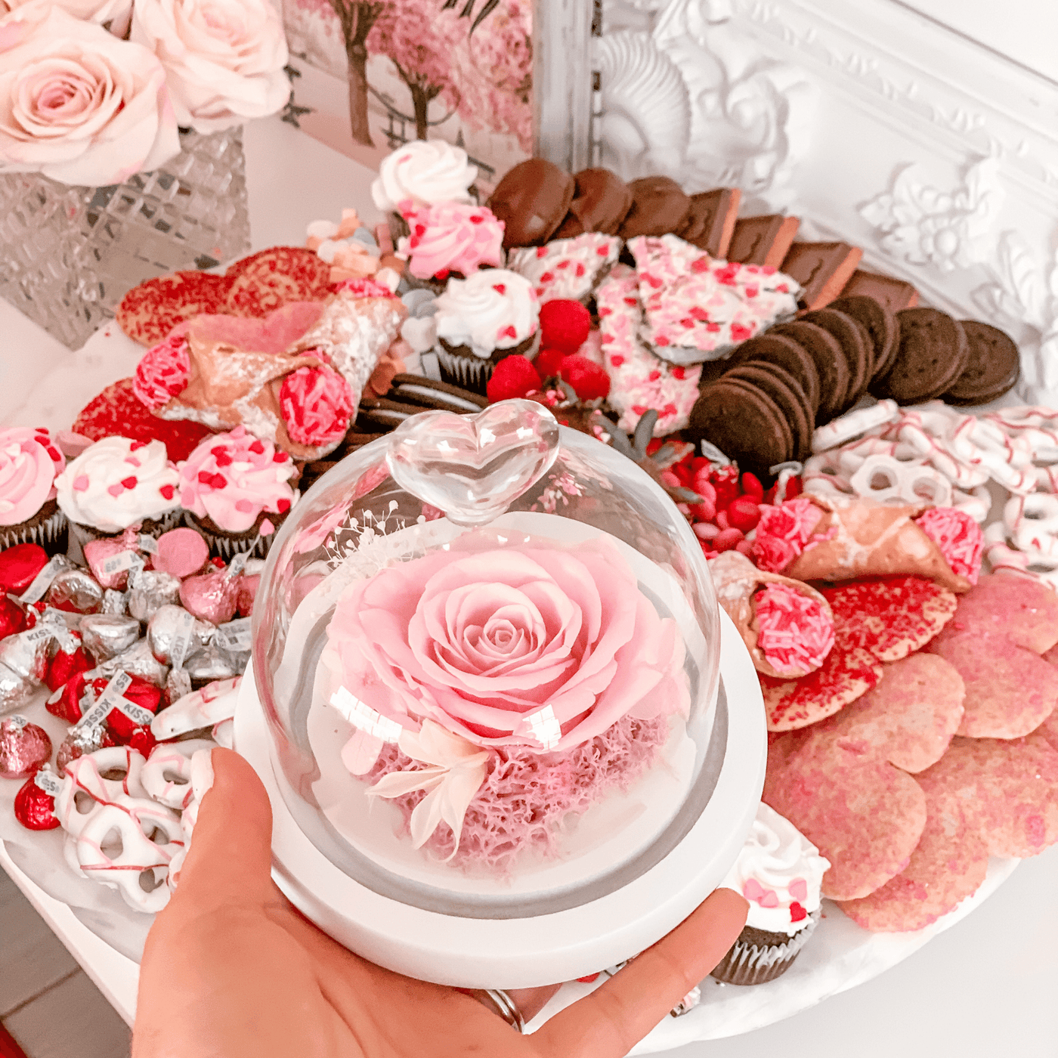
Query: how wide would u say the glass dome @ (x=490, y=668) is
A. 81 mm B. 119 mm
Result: B.
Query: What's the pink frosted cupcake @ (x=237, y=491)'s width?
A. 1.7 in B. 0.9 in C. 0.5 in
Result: A.
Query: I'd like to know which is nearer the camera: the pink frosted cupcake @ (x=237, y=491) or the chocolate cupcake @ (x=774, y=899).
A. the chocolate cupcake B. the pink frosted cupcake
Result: A.
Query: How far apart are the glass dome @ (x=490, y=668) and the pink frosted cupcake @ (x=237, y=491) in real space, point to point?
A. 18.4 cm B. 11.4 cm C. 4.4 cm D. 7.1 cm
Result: A.
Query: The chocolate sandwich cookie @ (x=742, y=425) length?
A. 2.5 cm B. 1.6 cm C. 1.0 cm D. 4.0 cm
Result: D.
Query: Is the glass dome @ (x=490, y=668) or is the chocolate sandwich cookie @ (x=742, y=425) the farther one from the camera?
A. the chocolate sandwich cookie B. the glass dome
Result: A.
